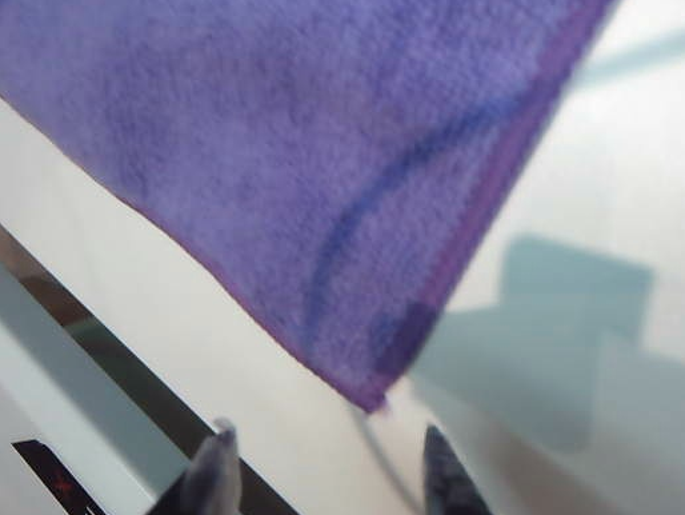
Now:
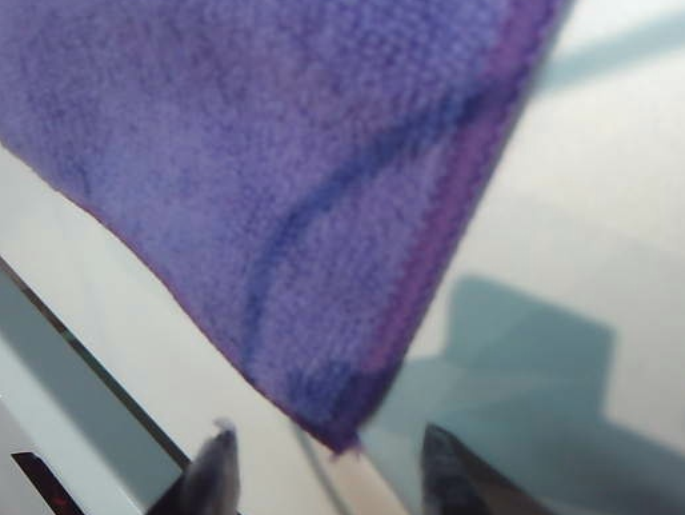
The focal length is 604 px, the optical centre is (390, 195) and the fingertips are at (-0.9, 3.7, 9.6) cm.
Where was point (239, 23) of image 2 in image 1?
[323, 67]
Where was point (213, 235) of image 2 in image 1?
[268, 231]
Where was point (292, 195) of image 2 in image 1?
[345, 199]
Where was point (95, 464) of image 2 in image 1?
[103, 450]
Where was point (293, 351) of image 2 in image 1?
[337, 326]
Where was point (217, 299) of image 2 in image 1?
[268, 285]
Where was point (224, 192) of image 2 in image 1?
[282, 196]
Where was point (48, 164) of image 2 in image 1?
[112, 171]
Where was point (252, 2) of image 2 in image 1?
[338, 53]
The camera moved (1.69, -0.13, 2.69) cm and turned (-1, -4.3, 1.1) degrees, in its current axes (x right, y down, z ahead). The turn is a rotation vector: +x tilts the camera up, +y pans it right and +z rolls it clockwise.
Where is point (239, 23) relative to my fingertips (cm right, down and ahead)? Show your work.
In image 1: (323, 67)
Lens distortion: small
Corrected for the turn = (323, 67) rotated by (1, 4.3, -1.1) degrees = (366, 58)
Shift in x = 366 - 239 = 127 px
Pixels from centre = 366 - 390 = -24 px
Depth = (focal length × move right - pixels from centre × move ahead) / shift = (604 × 1.69 - (-24) × 2.69) / 127 = (1020.76 - (-64.56)) / 127 = 1085.32 / 127 = 8.5 cm
Right of the camera = (x - centre x) × depth / focal length = (239 - 390) × 8.5 / 604 = -2.1 cm
Down from the camera = (y - centre y) × depth / focal length = (23 - 195) × 8.5 / 604 = -2.4 cm
Offset = (right, down, depth) - fingertips = (-2.1, -2.4, 8.5) - (-0.9, 3.7, 9.6) = (-1.2, -6.1, -1.1) cm
Between the fingers? no
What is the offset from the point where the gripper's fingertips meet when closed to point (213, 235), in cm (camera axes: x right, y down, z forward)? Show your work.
In image 1: (268, 231)
Lens distortion: small
Corrected for the turn = (268, 231) rotated by (1, 4.3, -1.1) degrees = (315, 222)
Shift in x = 315 - 213 = 102 px
Pixels from centre = 315 - 390 = -75 px
Depth = (focal length × move right - pixels from centre × move ahead) / shift = (604 × 1.69 - (-75) × 2.69) / 102 = (1020.76 - (-201.75)) / 102 = 1222.51 / 102 = 12.0 cm
Right of the camera = (x - centre x) × depth / focal length = (213 - 390) × 12.0 / 604 = -3.5 cm
Down from the camera = (y - centre y) × depth / focal length = (235 - 195) × 12.0 / 604 = 0.8 cm
Offset = (right, down, depth) - fingertips = (-3.5, 0.8, 12.0) - (-0.9, 3.7, 9.6) = (-2.6, -2.9, 2.4) cm
Between the fingers? no
